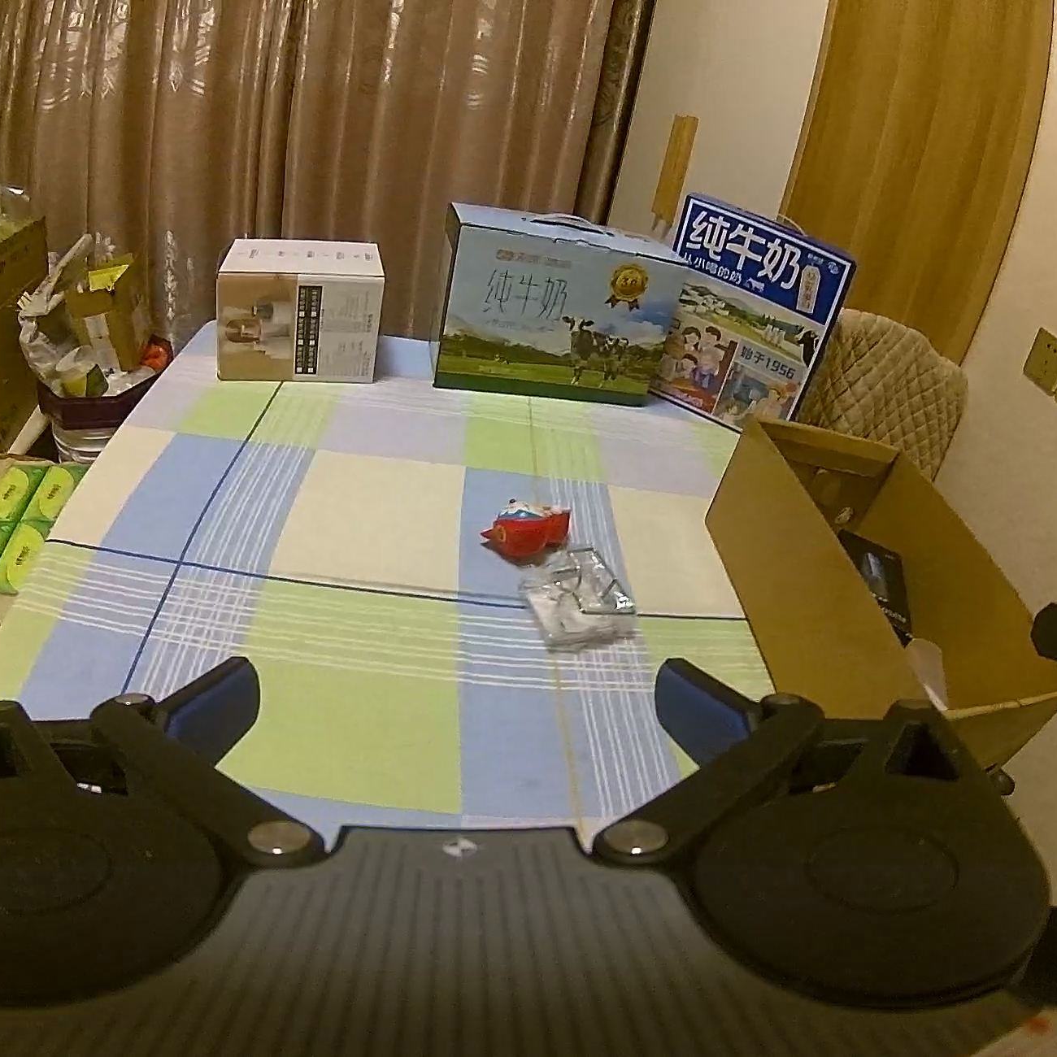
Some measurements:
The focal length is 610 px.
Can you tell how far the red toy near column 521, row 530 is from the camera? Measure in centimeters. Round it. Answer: 47cm
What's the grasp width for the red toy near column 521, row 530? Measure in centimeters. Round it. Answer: 4cm
